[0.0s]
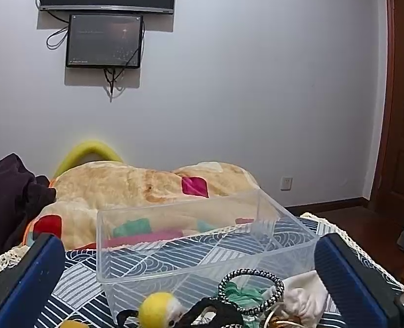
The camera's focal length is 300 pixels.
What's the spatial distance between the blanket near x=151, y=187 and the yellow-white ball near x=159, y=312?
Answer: Around 0.66 metres, point to point.
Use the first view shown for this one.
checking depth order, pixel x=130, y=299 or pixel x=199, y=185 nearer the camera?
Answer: Pixel x=130, y=299 is closest.
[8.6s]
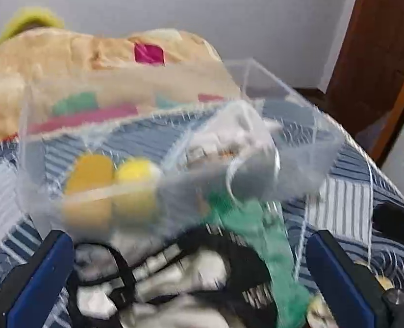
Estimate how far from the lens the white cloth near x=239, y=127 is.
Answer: Depth: 0.26 metres.
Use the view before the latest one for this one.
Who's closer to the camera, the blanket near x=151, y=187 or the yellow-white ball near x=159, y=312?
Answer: the yellow-white ball
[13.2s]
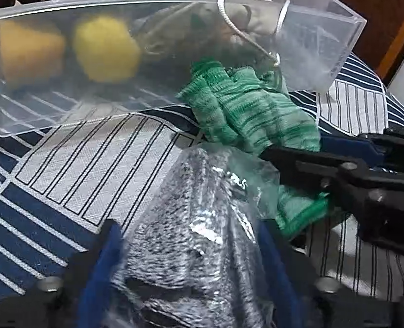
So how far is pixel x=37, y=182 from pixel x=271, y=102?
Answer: About 0.12 metres apart.
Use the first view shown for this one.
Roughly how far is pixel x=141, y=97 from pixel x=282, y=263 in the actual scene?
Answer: It's about 1.45 metres.
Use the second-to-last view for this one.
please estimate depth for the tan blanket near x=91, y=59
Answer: About 0.67 metres.
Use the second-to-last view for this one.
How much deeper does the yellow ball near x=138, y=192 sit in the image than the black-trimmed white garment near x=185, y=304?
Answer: Close to 0.03 metres.
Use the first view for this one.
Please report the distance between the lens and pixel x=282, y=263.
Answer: That's 0.33 metres.
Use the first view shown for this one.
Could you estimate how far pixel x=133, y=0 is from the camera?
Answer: Somewhere near 1.40 metres.
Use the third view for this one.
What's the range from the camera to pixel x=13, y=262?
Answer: 0.10 metres from the camera.
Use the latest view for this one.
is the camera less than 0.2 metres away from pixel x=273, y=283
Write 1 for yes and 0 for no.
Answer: 1
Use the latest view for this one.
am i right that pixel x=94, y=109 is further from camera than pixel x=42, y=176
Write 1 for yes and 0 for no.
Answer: 1
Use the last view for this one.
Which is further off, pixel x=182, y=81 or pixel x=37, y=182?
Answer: Pixel x=182, y=81 is the farther one.
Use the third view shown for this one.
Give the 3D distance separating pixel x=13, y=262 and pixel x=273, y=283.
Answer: Estimated: 0.10 metres.
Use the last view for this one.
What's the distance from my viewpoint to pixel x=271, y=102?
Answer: Estimated at 0.15 metres.
